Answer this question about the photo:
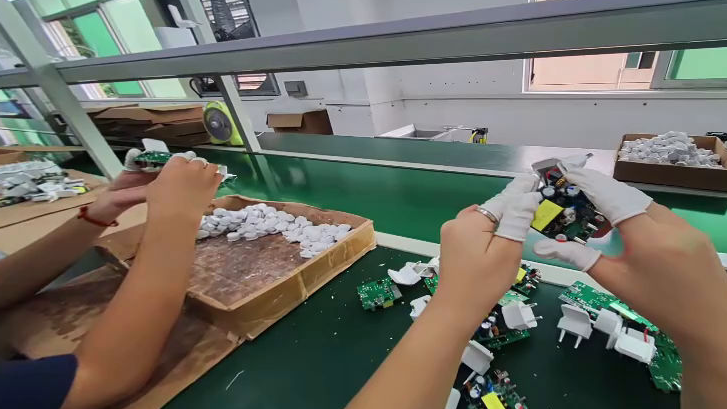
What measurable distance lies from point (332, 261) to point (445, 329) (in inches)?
13.10

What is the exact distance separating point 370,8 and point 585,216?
2343 mm

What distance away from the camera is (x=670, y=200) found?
633 mm

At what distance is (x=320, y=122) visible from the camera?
2985mm

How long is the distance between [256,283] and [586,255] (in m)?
0.505

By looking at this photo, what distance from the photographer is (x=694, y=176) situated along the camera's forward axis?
57.3 cm

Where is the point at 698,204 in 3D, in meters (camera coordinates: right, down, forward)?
(0.804, 0.008, 0.596)

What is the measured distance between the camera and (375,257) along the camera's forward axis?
56.8 cm

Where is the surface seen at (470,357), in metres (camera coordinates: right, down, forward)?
(0.110, 0.207, 0.327)

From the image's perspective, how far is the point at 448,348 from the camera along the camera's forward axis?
193 millimetres

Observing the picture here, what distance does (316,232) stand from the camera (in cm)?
63.3

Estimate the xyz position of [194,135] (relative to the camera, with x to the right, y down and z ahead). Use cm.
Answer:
(-83.6, -47.9, 182.7)

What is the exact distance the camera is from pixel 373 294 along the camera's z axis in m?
0.454

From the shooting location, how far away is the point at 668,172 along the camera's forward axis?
60.8 cm

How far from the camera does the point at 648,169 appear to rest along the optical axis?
640 mm

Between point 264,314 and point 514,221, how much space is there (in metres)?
0.383
